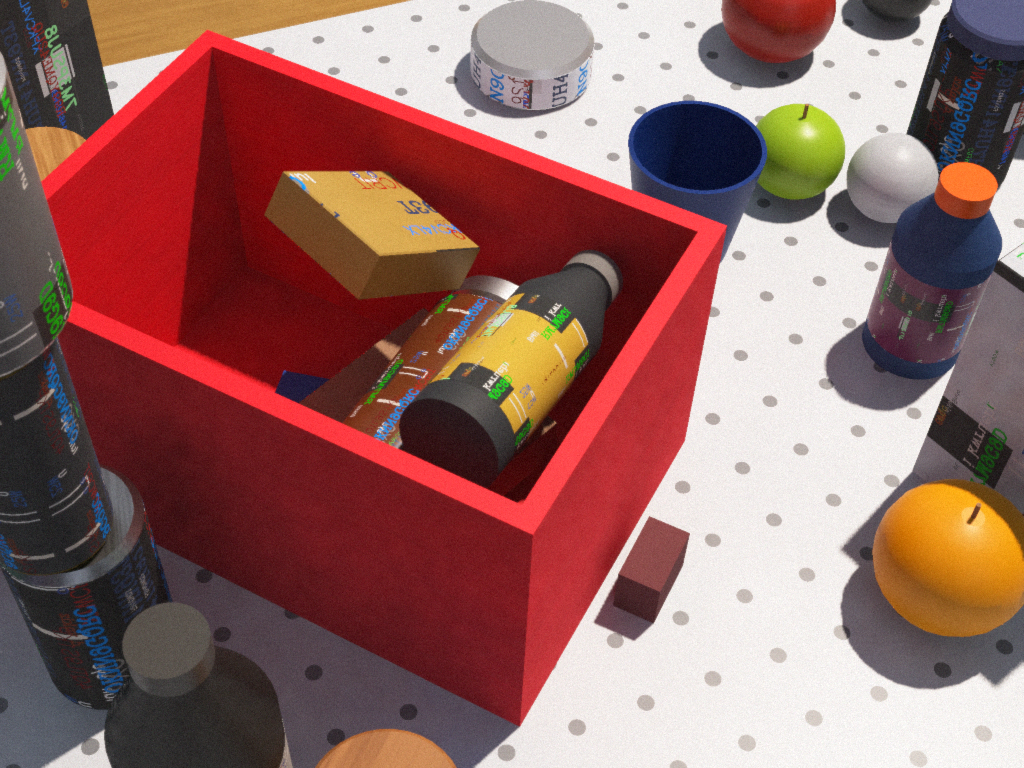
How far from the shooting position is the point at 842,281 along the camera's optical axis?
35.79 inches

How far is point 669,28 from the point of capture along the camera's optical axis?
1065mm

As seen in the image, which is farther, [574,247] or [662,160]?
[662,160]

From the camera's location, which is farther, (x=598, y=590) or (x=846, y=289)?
(x=846, y=289)

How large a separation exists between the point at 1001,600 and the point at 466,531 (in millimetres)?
277

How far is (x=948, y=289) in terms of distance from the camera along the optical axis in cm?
80.0

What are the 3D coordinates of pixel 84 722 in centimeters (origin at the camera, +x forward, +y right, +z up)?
(70.9, -20.7, -16.4)

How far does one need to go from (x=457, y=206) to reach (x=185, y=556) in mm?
232

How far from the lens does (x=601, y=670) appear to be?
0.734m

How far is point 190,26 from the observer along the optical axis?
7.209 ft

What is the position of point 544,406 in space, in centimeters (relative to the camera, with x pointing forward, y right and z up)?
(64.9, 1.4, -1.0)

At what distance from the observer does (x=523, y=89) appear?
984 mm

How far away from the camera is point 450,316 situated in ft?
2.354

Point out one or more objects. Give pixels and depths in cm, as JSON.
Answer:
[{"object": "bottle", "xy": [512, 371], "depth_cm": 63.6}, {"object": "can", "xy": [531, 55], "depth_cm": 98.6}]

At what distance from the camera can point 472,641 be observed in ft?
2.210

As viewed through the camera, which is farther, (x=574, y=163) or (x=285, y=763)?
(x=574, y=163)

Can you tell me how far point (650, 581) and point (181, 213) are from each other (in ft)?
1.069

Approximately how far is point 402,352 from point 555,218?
104mm
